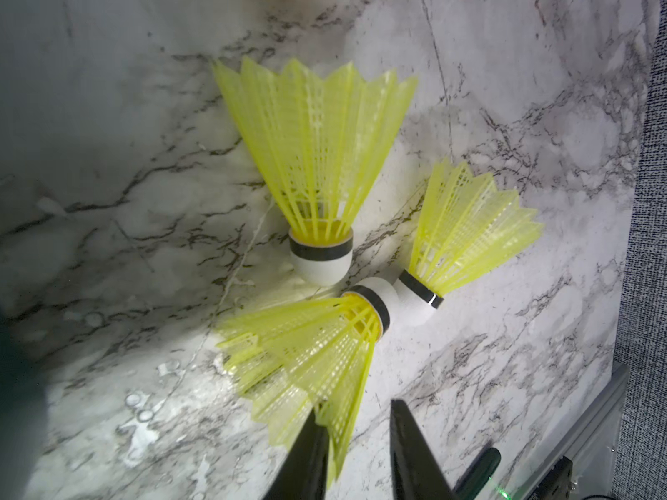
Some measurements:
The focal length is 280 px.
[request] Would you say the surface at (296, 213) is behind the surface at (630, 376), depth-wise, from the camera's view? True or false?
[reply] False
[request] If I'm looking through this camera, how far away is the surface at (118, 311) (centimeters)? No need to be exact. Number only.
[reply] 10
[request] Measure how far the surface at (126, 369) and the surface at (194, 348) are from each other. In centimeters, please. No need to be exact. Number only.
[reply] 2
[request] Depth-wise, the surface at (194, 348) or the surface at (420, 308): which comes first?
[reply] surface at (194, 348)
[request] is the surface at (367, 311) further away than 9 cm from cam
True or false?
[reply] True
